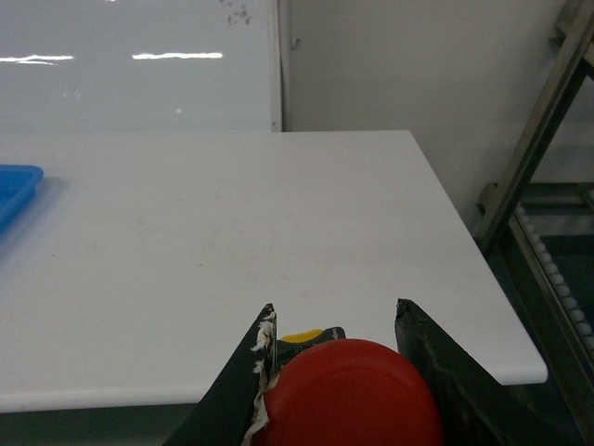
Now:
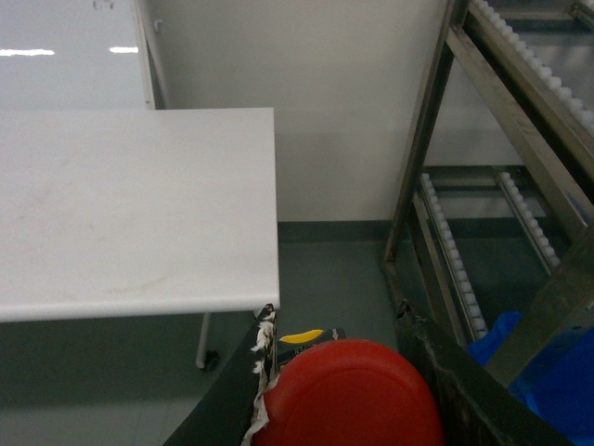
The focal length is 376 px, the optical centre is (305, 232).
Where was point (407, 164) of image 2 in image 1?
[510, 184]
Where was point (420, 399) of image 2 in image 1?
on the gripper
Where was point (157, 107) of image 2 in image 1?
[282, 128]
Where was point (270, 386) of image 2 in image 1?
on the gripper
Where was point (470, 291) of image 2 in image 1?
[585, 319]
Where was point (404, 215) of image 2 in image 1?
[496, 235]
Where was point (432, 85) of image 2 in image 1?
[557, 103]
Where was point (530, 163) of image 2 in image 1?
out of view
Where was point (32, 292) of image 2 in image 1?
hidden
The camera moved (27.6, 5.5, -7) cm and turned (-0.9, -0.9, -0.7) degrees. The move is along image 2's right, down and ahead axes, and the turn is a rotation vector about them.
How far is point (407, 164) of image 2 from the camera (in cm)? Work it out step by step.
In image 1: (510, 184)
Lens distortion: small
Without the rotation = (510, 184) rotated by (0.9, 0.9, 0.7) degrees = (519, 180)
Shift in x = 519 - 407 = 112 px
Pixels from centre = 519 - 305 = 214 px
Depth = (focal length * move right - pixels from centre * move ahead) / shift = (376 * 27.6 - 214 * (-7)) / 112 = (10377.6 - (-1498)) / 112 = 11875.6 / 112 = 106.0 cm
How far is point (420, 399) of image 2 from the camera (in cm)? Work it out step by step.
In image 1: it moves with the camera, so can't triangulate
Depth by eye: about 7.2 cm
